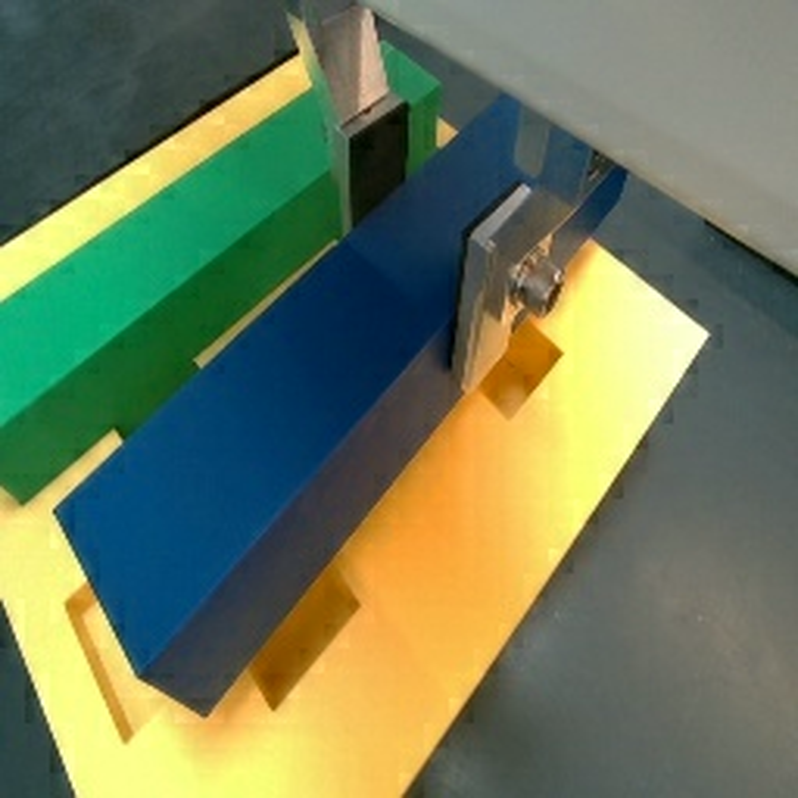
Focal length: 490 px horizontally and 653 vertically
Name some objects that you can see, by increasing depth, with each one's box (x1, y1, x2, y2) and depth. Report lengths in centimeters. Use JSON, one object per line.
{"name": "yellow board", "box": [0, 246, 704, 798], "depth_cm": 13.7}
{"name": "green rectangular block", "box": [0, 47, 440, 502], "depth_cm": 15.4}

